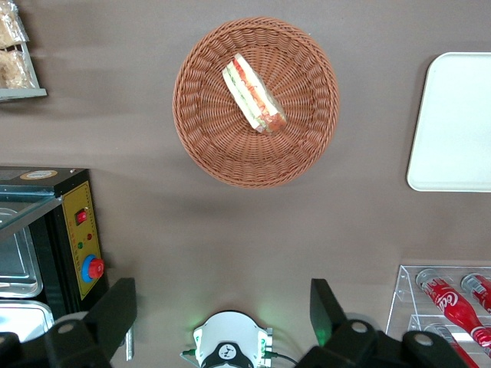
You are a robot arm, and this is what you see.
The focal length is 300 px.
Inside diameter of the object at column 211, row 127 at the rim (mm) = 274
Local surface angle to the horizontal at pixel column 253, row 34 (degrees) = 62
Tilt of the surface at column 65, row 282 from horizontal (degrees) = 34
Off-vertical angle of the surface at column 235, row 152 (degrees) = 86
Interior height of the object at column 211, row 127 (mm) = 47
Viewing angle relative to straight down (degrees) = 19
